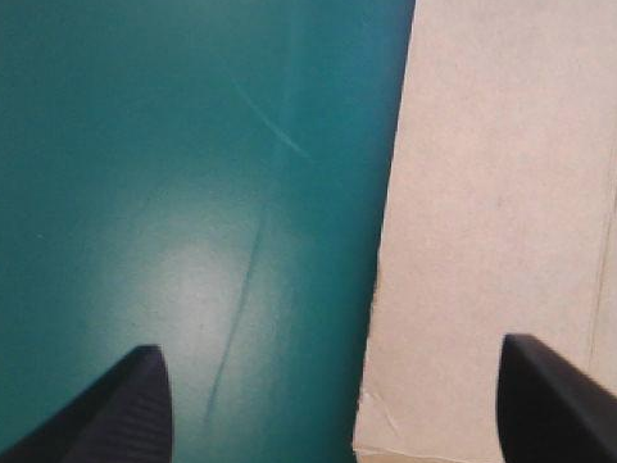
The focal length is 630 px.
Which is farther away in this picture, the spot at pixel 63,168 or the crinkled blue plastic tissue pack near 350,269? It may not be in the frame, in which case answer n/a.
n/a
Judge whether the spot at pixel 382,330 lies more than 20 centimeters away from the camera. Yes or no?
yes
